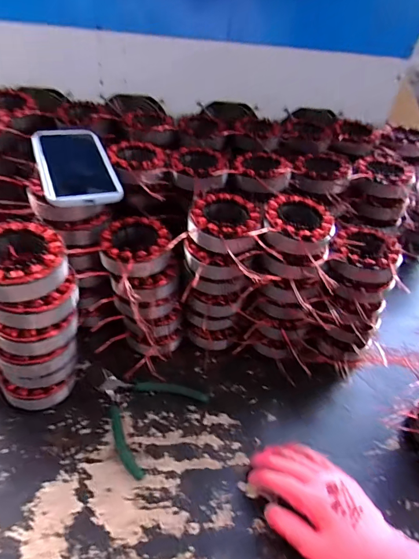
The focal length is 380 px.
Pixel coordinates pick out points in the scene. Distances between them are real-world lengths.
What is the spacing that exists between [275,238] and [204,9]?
425 millimetres

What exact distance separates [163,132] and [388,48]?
41.2 centimetres

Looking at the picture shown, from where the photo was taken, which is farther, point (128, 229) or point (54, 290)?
point (128, 229)

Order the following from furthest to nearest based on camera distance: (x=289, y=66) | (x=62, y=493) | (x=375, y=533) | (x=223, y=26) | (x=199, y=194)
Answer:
(x=289, y=66) → (x=223, y=26) → (x=199, y=194) → (x=62, y=493) → (x=375, y=533)

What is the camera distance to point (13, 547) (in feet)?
1.224

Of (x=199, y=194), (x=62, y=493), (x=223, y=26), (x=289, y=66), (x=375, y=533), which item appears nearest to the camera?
(x=375, y=533)

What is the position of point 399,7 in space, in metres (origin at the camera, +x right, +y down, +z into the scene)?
(0.299, -0.427, 0.597)

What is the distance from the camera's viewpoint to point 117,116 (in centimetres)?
62.8

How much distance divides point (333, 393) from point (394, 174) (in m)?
0.339

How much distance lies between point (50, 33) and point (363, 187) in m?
0.541

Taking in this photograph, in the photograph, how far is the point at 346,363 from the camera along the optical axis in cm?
54.4

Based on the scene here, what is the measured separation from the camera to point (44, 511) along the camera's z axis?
400mm

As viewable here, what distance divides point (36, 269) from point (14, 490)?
24.9cm

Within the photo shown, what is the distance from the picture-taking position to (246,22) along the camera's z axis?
2.036 feet

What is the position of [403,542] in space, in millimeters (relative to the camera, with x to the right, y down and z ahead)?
(185, 250, 361)

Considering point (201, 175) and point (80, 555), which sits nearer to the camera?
point (80, 555)

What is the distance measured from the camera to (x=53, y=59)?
24.35 inches

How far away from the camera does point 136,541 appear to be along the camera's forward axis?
1.275 feet

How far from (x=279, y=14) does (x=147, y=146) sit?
1.010 feet

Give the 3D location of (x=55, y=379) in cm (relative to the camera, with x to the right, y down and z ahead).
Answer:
(-18.7, 12.2, 46.2)

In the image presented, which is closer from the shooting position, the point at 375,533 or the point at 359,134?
the point at 375,533

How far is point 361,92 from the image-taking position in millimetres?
689

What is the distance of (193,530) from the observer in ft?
1.313
